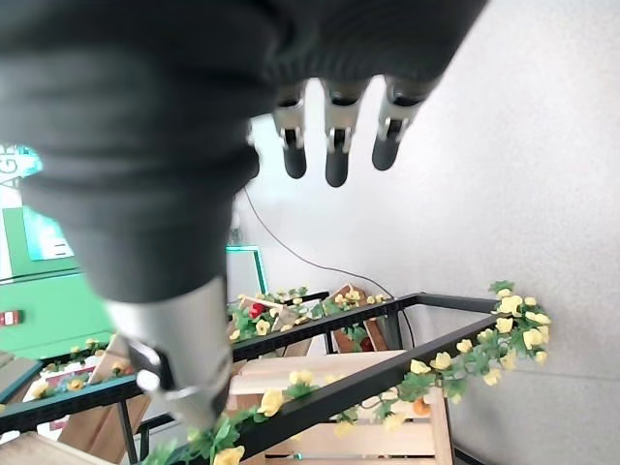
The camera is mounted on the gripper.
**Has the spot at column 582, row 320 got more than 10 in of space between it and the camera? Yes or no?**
yes

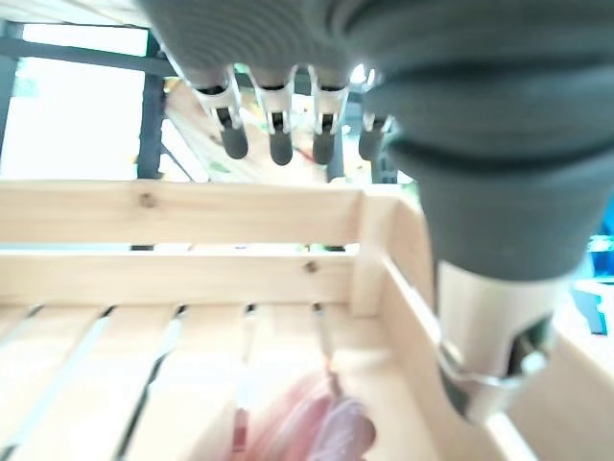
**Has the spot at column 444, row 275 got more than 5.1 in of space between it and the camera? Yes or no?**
no

